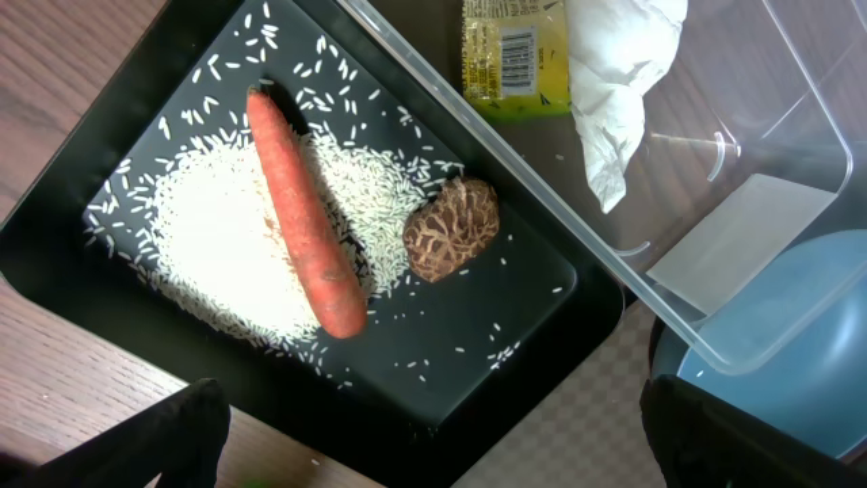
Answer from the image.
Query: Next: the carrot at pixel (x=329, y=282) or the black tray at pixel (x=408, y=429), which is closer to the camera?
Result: carrot
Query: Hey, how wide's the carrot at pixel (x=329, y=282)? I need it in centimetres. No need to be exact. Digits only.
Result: 2
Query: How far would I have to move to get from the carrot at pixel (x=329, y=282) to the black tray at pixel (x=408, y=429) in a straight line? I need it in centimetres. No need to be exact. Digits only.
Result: 14
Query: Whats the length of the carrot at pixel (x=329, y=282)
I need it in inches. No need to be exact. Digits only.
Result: 5
